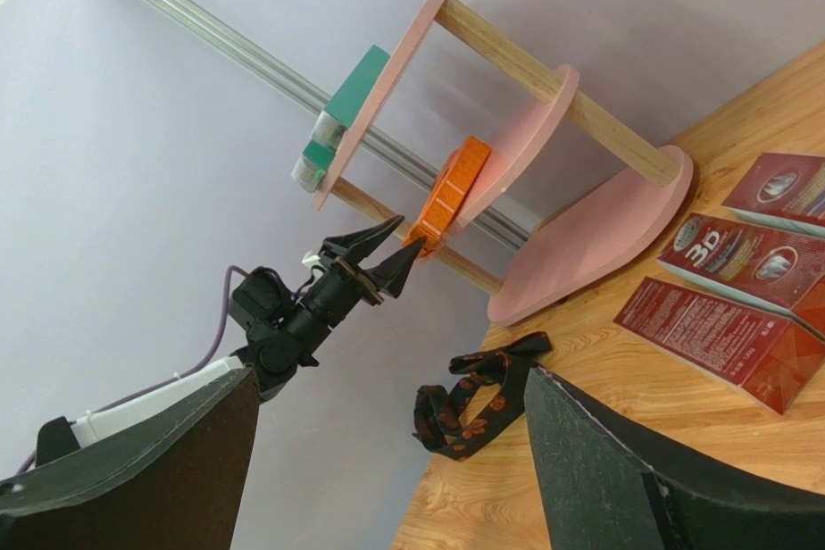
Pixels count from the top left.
**Question:** Determine whether the orange toothpaste carton @ (x=745, y=345) is within 60 cm of the end-effector fingertips. True or false?
**Answer:** true

